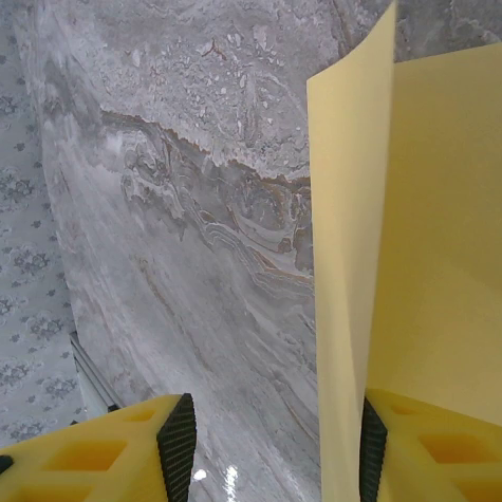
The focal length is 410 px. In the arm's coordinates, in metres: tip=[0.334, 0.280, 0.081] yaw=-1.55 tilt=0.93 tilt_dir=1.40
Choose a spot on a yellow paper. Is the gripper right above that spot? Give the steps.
Yellow paper: pixel (349, 95)
Spot straight below the gripper: (436, 325)
Offset right in the picture ≈ -0.037 m
Offset up in the picture ≈ 0.071 m
Picture right, in the arm's axes = (cos(yaw), sin(yaw)) = (cos(-1.55), sin(-1.55)) = (0.021, -1.000)
Picture up, in the arm's axes = (-sin(yaw), cos(yaw)) = (1.000, 0.021)
Move = offset right · picture right + offset up · picture up = -0.037 · (0.021, -1.000) + 0.071 · (1.000, 0.021) = (0.070, 0.038) m
Goal = tip + move = (0.334, 0.280) + (0.070, 0.038) = (0.404, 0.318) m
Distance to move = √(0.070² + 0.038²) = 0.080 m
Lined up (within 0.02 m)? 0.080 ≥ 0.02, so no
